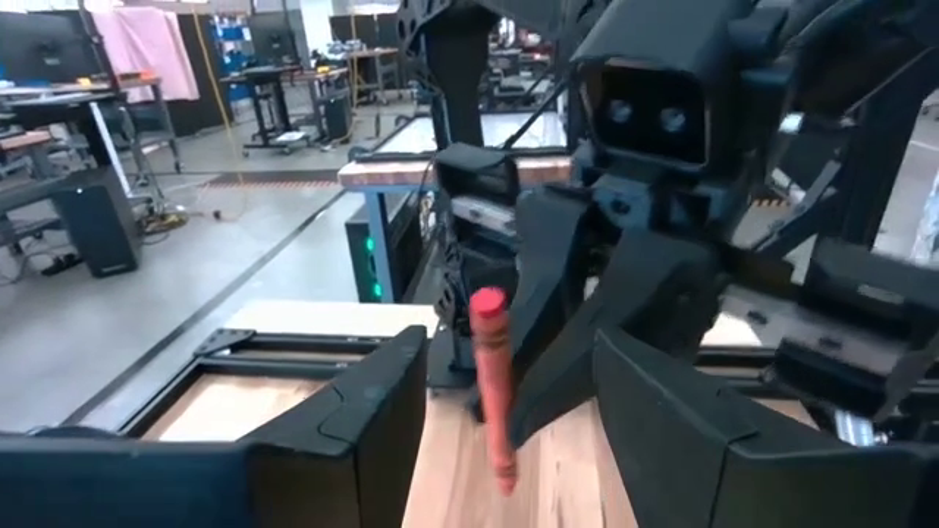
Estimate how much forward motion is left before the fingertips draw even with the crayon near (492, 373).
around 1.4 cm
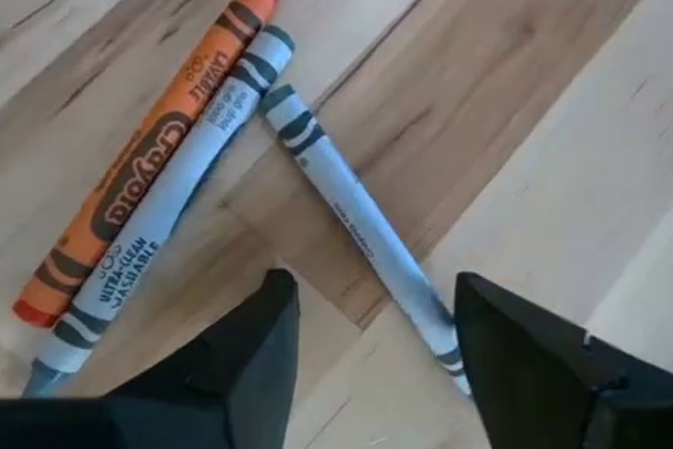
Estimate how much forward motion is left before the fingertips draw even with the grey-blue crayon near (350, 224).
around 0.5 cm
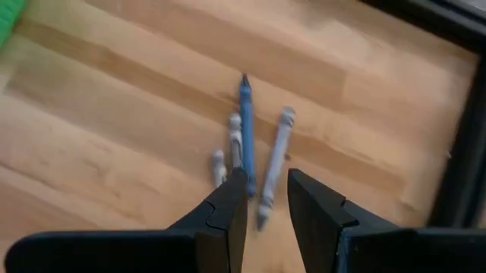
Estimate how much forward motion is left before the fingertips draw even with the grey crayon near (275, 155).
around 7.2 cm
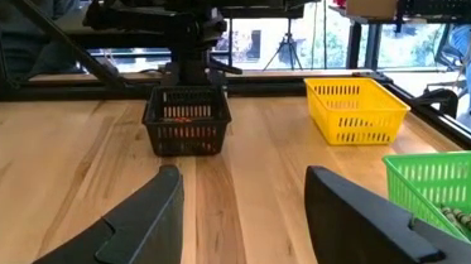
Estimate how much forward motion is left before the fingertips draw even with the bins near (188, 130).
around 37.9 cm
